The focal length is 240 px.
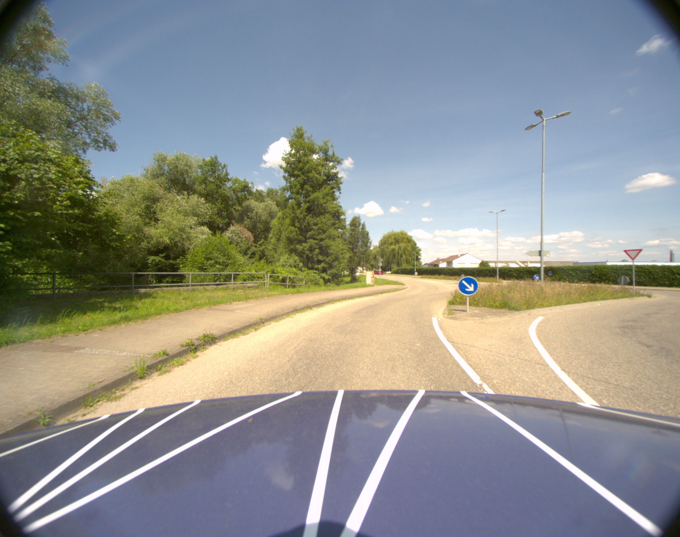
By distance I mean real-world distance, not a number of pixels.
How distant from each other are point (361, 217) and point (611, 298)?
91.2 feet

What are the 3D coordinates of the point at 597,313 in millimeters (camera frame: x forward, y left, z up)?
(9386, -10063, -1680)

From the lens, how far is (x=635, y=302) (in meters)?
12.6

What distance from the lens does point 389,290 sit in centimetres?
2060

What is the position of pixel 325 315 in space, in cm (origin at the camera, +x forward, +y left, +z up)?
(903, 60, -167)

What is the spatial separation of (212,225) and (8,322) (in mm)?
31185

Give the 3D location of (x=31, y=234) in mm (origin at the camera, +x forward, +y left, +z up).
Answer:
(5880, 7644, 917)

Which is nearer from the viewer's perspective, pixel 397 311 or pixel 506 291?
pixel 397 311

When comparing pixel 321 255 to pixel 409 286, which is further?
pixel 409 286

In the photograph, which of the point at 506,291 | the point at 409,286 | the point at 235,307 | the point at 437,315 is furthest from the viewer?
the point at 409,286

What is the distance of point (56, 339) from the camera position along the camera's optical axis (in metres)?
4.76

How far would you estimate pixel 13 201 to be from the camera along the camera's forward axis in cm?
506

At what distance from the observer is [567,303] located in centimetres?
1036

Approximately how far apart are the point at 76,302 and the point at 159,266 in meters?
19.8

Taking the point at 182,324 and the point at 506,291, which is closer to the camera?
the point at 182,324

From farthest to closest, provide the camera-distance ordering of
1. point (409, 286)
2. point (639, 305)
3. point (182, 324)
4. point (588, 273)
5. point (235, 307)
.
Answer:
1. point (588, 273)
2. point (409, 286)
3. point (639, 305)
4. point (235, 307)
5. point (182, 324)

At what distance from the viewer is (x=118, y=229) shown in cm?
849

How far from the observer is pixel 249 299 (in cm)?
1119

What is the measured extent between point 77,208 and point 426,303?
14276 mm

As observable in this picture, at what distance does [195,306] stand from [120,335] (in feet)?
12.0

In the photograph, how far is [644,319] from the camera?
8593 millimetres

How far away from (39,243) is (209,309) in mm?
4869

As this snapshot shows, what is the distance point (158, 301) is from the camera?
9545 mm
